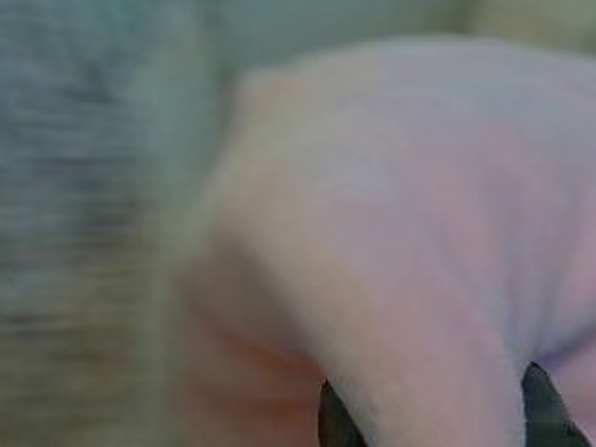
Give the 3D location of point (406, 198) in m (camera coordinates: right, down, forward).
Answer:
(0.012, -0.003, 0.082)

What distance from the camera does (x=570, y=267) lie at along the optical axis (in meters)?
0.097

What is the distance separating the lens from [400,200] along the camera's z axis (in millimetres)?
81

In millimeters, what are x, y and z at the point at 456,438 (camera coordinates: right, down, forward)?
(12, 17, 59)

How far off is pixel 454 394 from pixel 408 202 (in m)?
0.026

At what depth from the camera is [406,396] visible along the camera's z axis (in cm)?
6.0

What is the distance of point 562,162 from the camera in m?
0.108

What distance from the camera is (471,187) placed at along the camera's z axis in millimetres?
91

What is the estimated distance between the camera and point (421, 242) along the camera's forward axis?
75 millimetres

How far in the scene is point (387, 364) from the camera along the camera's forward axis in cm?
6.2

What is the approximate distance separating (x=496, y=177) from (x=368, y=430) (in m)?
0.046

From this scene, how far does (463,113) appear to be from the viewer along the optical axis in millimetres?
110

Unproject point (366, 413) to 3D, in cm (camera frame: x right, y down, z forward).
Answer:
(0.6, 1.5, 6.1)

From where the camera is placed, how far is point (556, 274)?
0.094 meters
